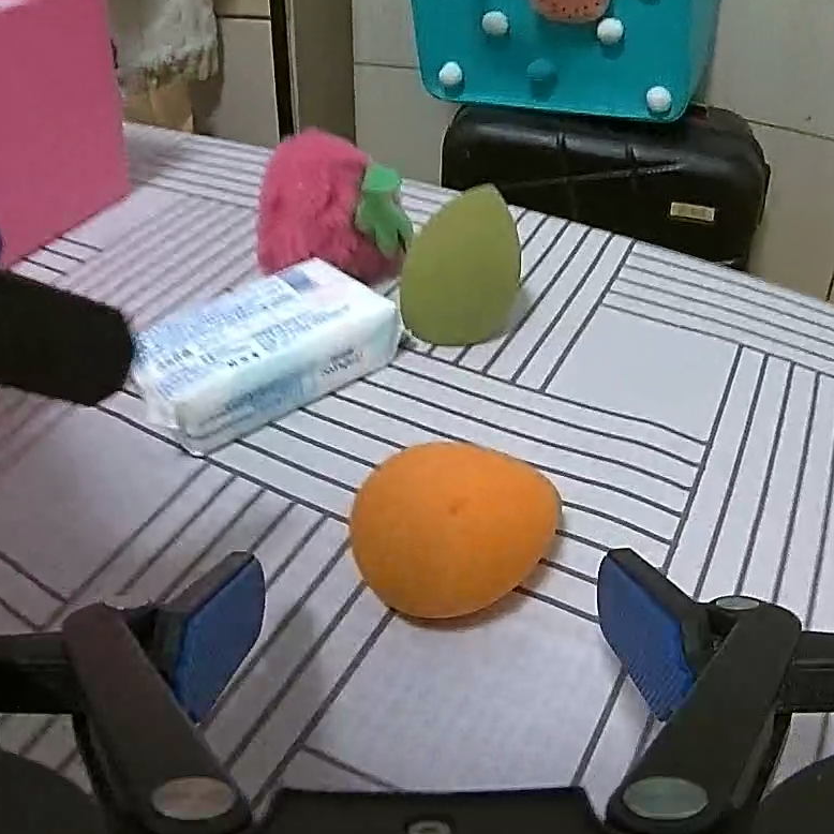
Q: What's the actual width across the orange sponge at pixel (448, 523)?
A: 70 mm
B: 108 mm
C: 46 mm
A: C: 46 mm
